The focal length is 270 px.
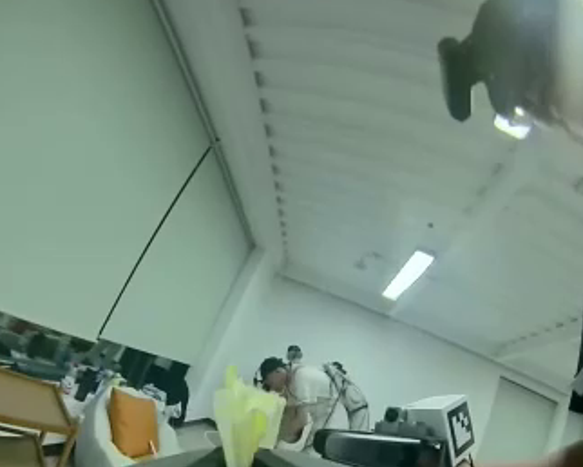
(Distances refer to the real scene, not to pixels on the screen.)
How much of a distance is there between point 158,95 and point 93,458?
7.180 ft

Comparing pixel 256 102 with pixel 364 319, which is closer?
pixel 256 102

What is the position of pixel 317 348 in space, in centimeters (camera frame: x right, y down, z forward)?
(41.7, 160.5, 368.2)

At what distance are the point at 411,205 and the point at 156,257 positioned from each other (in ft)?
7.314

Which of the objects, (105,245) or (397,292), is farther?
(397,292)

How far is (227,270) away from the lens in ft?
10.319

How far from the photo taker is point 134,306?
5.730 ft

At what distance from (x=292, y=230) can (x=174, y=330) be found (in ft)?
6.488

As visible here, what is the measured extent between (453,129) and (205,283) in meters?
2.505

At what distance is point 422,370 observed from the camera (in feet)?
11.548

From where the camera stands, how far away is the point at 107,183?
1.380 m

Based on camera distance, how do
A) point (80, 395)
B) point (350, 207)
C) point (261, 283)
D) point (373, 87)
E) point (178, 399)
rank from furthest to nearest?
point (261, 283) → point (350, 207) → point (178, 399) → point (373, 87) → point (80, 395)

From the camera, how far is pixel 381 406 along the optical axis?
319.7 cm

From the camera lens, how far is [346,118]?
215.1 centimetres

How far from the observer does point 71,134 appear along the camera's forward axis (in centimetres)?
110.2

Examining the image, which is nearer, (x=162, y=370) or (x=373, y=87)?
(x=373, y=87)

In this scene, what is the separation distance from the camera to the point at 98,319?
1423 millimetres

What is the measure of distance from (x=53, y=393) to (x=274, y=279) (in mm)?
3801

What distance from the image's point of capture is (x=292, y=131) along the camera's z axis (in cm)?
244.2

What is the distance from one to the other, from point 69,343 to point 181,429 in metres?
1.707

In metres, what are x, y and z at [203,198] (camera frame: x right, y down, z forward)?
(-0.751, -0.331, 2.372)

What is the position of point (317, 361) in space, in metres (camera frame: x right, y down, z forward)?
(0.419, 1.750, 3.563)

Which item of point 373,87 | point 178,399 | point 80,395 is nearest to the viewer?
point 80,395
